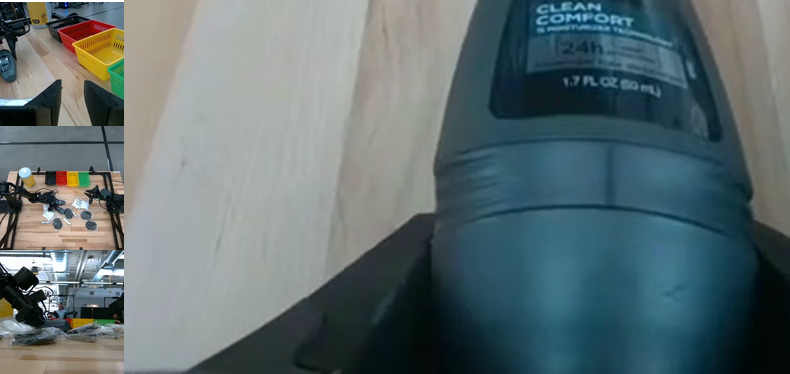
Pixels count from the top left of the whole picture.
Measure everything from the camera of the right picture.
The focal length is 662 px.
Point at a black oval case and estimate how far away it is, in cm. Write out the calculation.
Position in the image: (597, 123)
Edges: (434, 196), (752, 196)
Apparent size = 752 - 434 = 318 px
Physical size ≈ 4.4 cm
Distance from the camera = focal length · physical size / apparent size = 662 · 4.4 / 318 = 9.2 cm
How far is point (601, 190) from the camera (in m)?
0.080
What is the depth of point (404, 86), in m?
0.142
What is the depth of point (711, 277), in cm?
7.9
